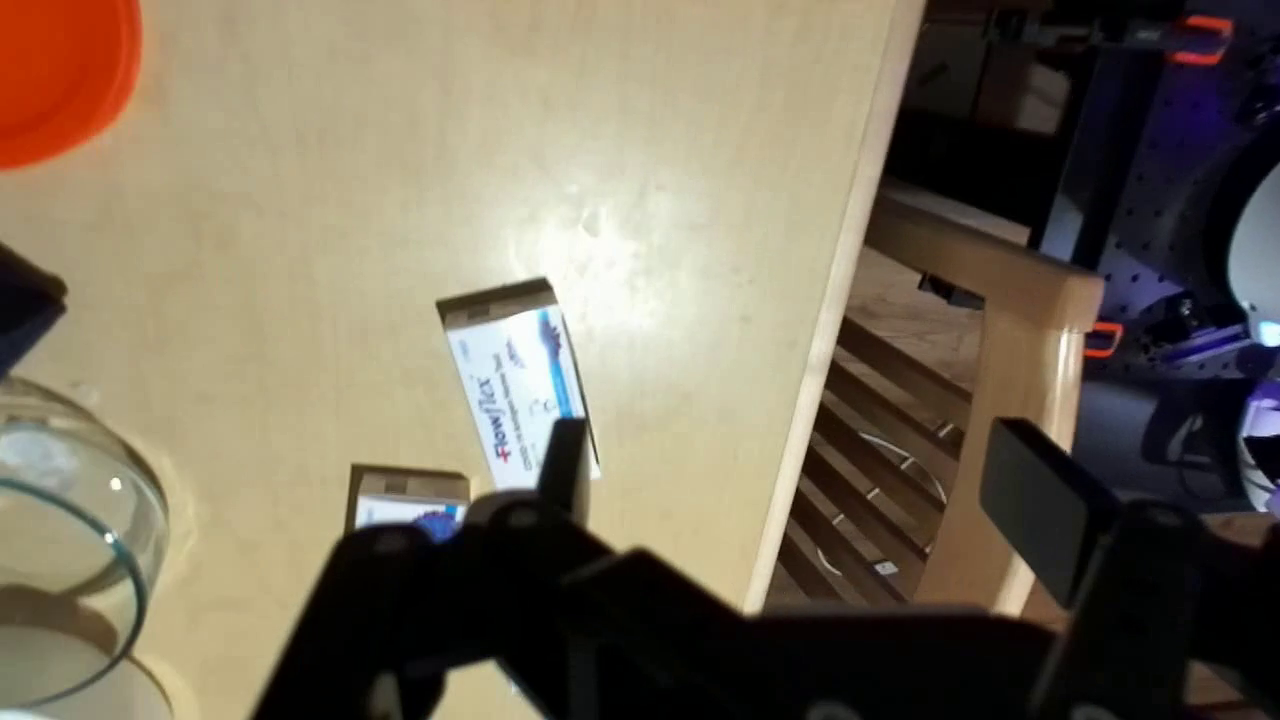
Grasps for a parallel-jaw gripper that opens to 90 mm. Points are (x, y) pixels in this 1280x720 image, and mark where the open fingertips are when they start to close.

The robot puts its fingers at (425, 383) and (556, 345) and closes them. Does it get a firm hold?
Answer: No

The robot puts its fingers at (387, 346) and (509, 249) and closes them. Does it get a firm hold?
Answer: No

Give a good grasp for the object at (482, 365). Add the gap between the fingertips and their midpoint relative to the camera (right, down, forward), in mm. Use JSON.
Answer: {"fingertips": [[454, 398], [589, 362]], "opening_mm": 84, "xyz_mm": [-74, 11, 445]}

